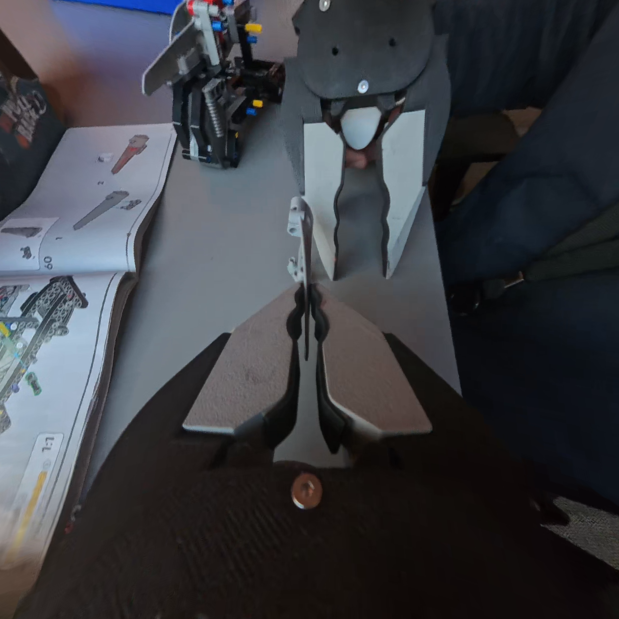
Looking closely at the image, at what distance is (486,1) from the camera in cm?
22.2

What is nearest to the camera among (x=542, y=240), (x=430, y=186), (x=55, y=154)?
(x=542, y=240)

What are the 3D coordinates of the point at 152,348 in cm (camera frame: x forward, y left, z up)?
(18.7, 11.3, -2.8)

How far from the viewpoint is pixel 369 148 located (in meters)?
0.198

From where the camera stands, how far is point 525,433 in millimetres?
223

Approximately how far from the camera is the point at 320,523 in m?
0.046

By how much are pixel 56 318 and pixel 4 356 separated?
0.127 feet

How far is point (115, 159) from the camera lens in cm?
26.4

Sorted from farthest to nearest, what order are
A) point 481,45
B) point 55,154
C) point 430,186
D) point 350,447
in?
point 430,186 > point 55,154 > point 481,45 > point 350,447

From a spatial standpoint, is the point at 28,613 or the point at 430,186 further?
the point at 430,186

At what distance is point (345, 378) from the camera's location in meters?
0.078

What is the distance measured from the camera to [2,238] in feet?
0.693

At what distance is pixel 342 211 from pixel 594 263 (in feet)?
0.593

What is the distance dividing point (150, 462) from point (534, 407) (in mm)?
266

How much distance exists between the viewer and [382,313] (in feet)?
0.634

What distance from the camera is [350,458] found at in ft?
0.506

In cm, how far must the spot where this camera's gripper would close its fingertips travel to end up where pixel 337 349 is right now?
7.0

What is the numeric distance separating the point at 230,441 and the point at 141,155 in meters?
0.316

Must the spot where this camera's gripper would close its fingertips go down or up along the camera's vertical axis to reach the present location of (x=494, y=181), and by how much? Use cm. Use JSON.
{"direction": "up", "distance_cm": 11.5}

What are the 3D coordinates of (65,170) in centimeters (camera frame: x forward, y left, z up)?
(26.0, 24.4, 14.0)

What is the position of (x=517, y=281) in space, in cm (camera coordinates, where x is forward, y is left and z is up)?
(21.3, -17.1, 2.3)

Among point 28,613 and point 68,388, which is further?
point 68,388

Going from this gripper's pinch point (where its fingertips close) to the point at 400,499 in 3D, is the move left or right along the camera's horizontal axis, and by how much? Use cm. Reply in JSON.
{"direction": "right", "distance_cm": 1.7}

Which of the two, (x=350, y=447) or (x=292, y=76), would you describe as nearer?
(x=350, y=447)

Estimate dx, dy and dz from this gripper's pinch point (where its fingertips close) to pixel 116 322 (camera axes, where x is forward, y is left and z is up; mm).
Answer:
(33, 138, -24)

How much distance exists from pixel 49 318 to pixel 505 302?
349 millimetres

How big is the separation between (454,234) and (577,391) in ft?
0.590
